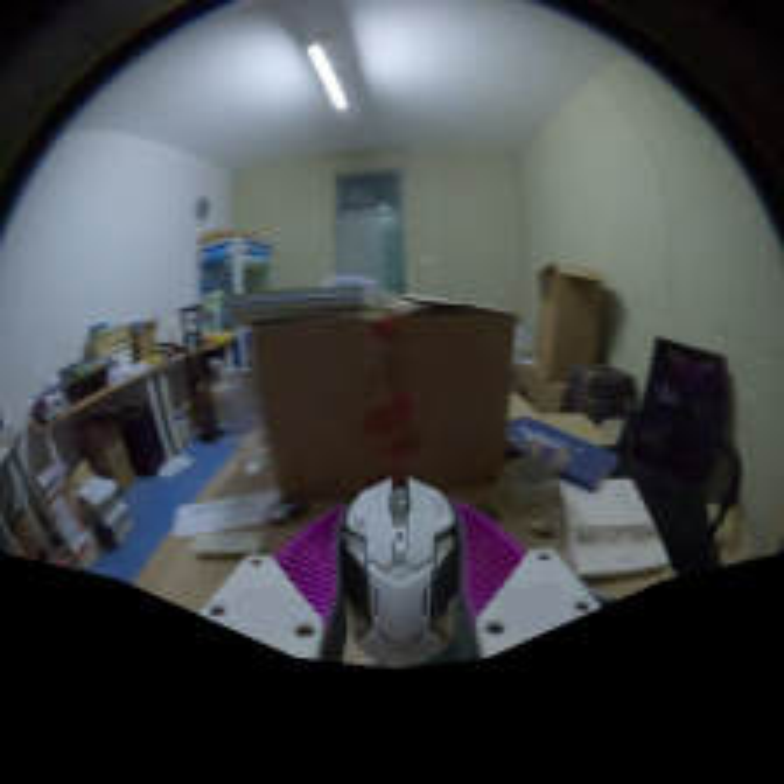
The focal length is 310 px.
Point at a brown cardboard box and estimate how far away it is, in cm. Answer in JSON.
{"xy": [348, 404], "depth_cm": 45.8}
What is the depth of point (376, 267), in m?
3.486
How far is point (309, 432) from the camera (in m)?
0.465
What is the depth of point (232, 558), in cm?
35.6
